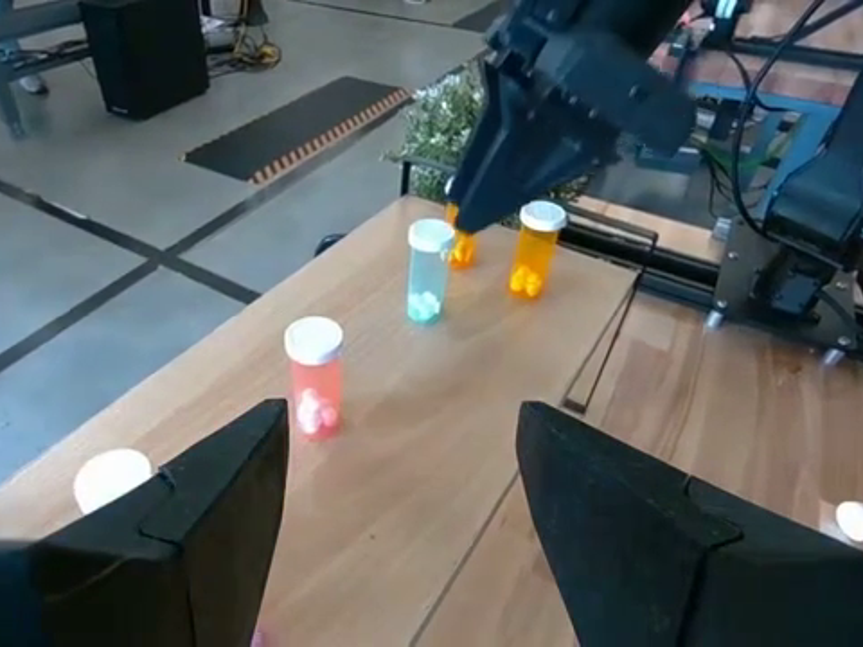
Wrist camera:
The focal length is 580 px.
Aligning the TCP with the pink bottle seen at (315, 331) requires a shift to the left.
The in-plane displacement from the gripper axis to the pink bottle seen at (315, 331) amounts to 0.032 m left and 0.038 m down.
